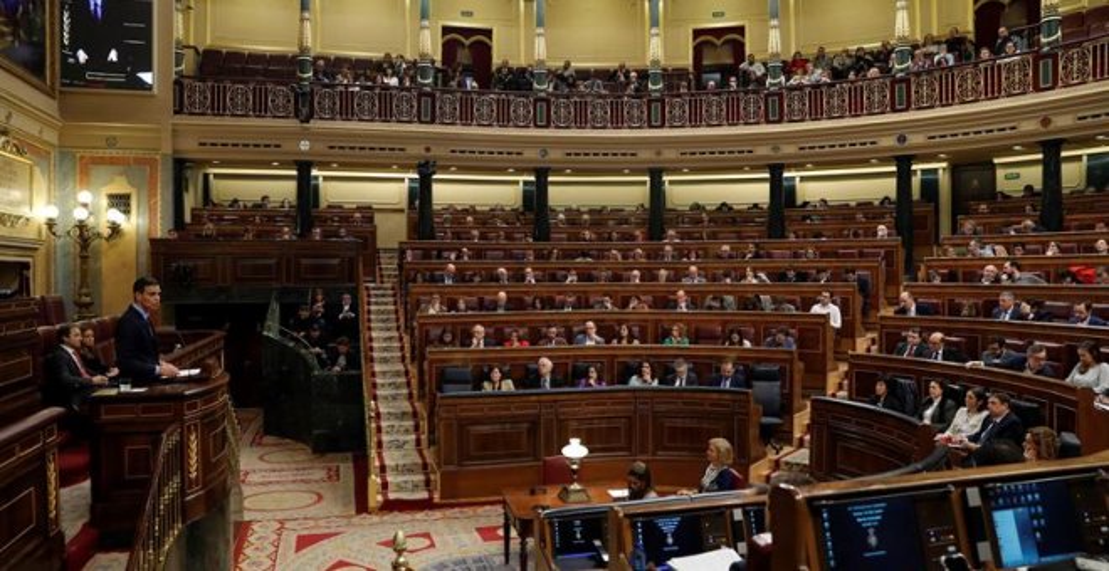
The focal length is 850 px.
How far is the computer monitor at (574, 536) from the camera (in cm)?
440.6
